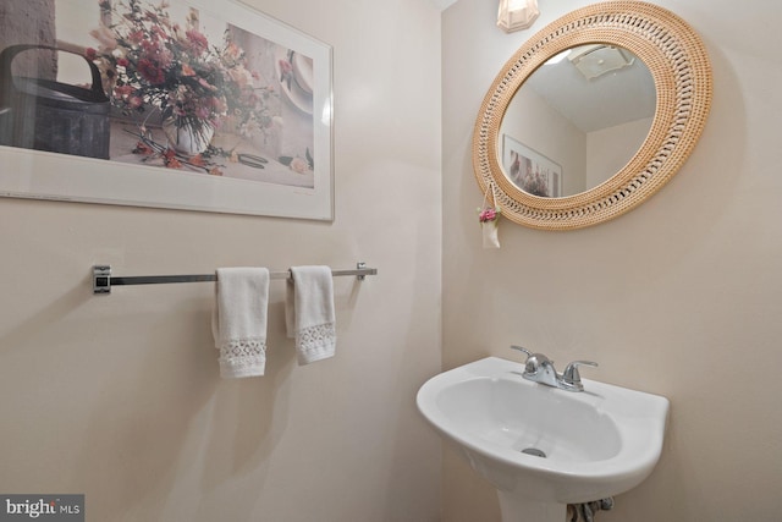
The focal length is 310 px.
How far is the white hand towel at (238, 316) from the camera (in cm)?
78.2
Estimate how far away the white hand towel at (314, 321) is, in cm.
91.4
